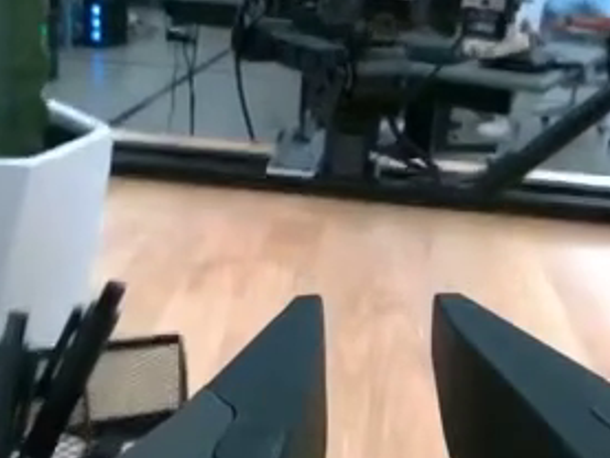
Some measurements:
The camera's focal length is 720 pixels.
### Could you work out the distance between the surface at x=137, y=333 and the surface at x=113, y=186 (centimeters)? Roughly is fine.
~30 centimeters

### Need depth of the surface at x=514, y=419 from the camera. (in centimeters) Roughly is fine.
~7 centimeters

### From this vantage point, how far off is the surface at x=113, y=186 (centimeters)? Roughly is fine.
~72 centimeters

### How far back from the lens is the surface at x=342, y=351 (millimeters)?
~453 millimeters

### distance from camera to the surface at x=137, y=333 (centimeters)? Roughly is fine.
~46 centimeters

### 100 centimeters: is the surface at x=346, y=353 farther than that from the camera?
No

